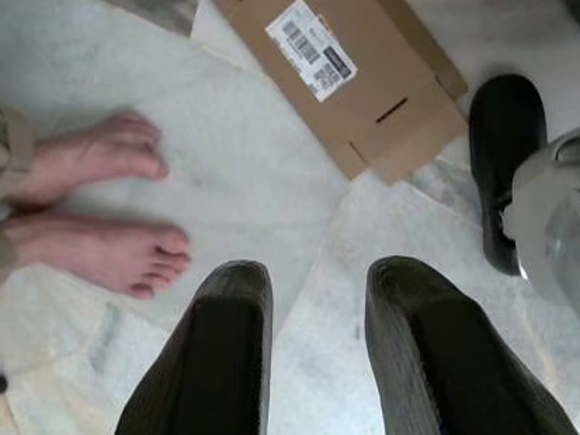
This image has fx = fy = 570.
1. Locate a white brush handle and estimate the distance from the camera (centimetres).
I can't tell, because I don't see any white brush handle.
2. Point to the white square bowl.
I can't spot any white square bowl.
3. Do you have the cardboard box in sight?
Yep
